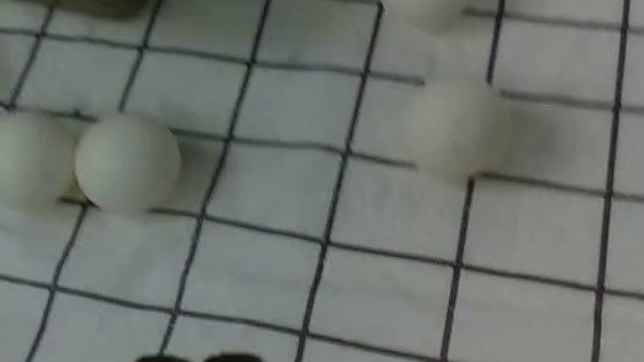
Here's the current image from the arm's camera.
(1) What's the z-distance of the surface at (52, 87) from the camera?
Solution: I'd say 46.6 cm.
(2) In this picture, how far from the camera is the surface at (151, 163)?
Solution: Looks like 41.1 cm.
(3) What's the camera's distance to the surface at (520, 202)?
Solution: The surface at (520, 202) sits about 43.2 cm away.
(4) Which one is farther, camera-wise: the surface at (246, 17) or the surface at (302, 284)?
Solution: Looks like the surface at (246, 17).
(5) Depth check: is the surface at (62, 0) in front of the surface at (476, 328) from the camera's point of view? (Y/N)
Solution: N
